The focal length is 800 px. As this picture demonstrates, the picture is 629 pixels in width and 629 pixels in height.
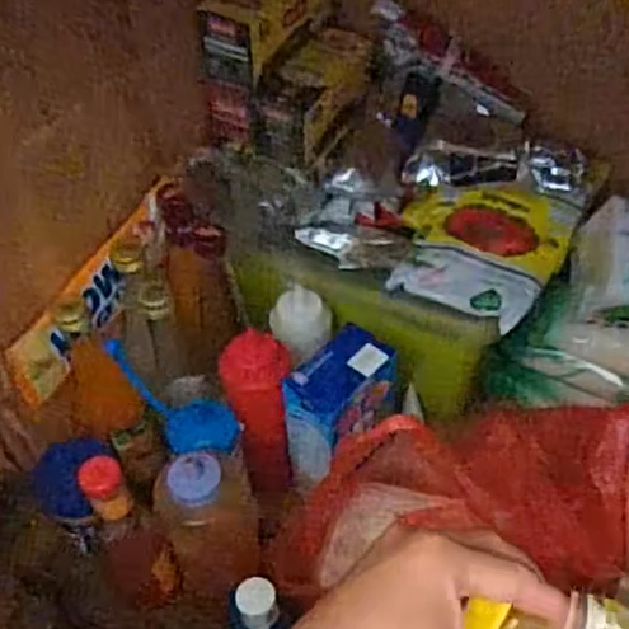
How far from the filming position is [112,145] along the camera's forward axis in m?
0.686

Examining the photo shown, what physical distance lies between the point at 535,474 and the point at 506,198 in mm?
260

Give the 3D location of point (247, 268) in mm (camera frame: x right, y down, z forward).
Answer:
(-64, -43, 780)

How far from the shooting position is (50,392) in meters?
0.684

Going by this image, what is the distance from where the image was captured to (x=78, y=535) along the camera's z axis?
739mm

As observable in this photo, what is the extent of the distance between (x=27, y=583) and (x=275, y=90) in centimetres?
49.5

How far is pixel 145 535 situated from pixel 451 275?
36.9cm

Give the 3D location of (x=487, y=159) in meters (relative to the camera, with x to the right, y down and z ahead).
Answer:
(0.157, -0.140, 0.728)

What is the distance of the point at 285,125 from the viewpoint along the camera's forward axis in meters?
0.761

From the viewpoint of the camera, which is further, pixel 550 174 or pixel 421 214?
pixel 421 214

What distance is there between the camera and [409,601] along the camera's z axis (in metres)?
0.330

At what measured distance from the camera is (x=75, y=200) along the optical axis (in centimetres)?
67.0

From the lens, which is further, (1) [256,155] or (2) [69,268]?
(1) [256,155]

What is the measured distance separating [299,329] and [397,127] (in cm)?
21.9

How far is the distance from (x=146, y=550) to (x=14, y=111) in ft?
1.291

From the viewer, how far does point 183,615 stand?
29.65 inches

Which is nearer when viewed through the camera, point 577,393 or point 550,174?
point 550,174

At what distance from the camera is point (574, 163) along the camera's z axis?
2.387 ft

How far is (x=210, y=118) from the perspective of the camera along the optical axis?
2.436 feet

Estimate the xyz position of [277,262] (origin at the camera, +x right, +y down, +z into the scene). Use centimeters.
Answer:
(-3.5, -5.0, 78.5)

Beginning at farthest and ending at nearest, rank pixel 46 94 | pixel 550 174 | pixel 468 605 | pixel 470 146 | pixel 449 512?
pixel 470 146, pixel 550 174, pixel 46 94, pixel 449 512, pixel 468 605

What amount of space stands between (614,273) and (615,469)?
0.168 m

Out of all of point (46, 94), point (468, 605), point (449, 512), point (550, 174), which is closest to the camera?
point (468, 605)
